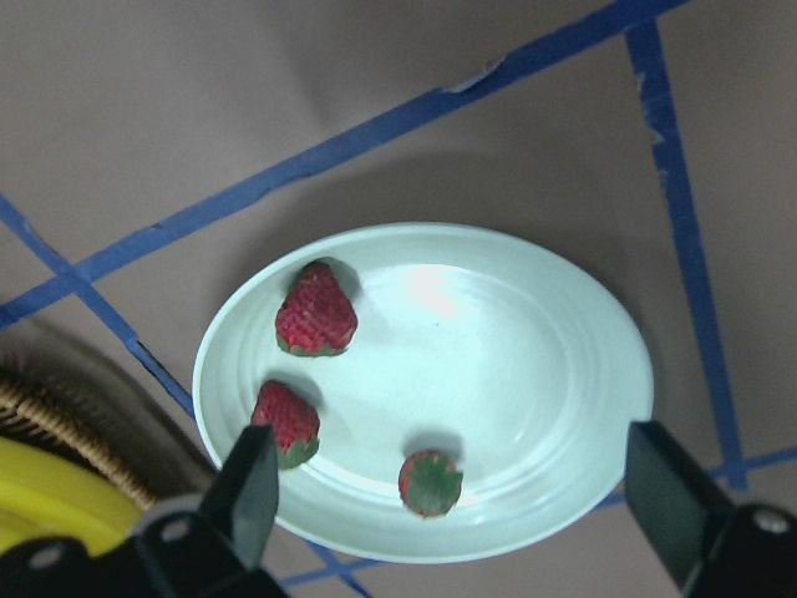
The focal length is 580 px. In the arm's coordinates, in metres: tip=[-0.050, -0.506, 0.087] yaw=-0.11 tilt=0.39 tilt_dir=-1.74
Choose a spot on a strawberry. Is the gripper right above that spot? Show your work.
Strawberry: at (280, 408)
Spot straight below the gripper: (445, 279)
Gap right in the picture ~ -0.072 m
Gap up in the picture ~ -0.060 m
Picture right, in the arm's axes = (cos(yaw), sin(yaw)) = (cos(-0.11), sin(-0.11)) = (0.994, -0.110)
Picture up, in the arm's axes = (-sin(yaw), cos(yaw)) = (0.110, 0.994)
Move = gap right * picture right + gap up * picture up = -0.072 * (0.994, -0.110) + (-0.060) * (0.110, 0.994) = (-0.078, -0.052) m
New position = tip + move = (-0.050, -0.506) + (-0.078, -0.052) = (-0.128, -0.558) m
Length of the move = sqrt((-0.078)**2 + (-0.052)**2) = 0.094 m
Lined up (within 0.02 m)? 0.094 >= 0.02, so no
